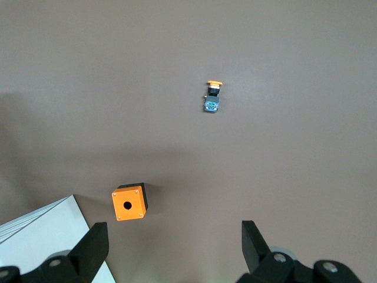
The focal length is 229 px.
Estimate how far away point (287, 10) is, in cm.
57.5
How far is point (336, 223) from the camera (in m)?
0.645
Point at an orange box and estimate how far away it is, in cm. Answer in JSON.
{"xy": [129, 203], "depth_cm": 59.9}
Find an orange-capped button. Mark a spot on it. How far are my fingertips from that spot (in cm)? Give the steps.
Where the fingertips would meet: at (174, 225), depth ~ 16.4 cm
Orange-capped button: at (211, 98), depth ~ 58.2 cm
Forward = object depth - fingertip depth = 58.2 - 16.4 = 41.8 cm
Right of the fingertips ~ 6.7 cm
Down from the fingertips ~ -17.1 cm
Straight-line distance = sqrt(forward**2 + right**2 + down**2) = sqrt(41.8**2 + 6.7**2 + (-17.1)**2) = 45.7 cm
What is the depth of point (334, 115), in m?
0.606
